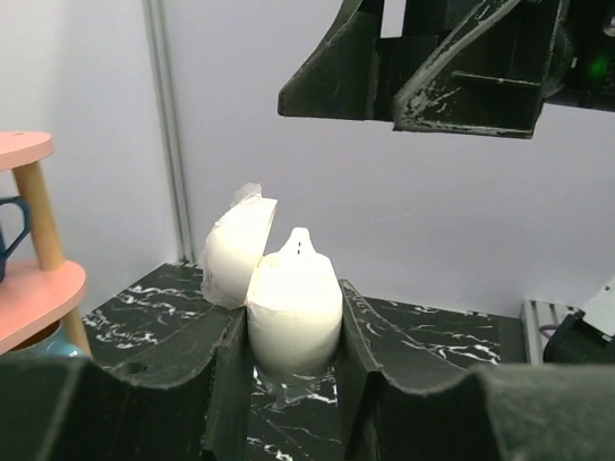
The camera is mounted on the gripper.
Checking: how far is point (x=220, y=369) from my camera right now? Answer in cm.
7cm
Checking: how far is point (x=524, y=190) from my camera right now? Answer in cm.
75cm
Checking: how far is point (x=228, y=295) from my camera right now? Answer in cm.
11cm
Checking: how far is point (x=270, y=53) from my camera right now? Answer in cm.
81cm
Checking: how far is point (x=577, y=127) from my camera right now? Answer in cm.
69cm
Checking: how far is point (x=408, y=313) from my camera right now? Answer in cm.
78cm
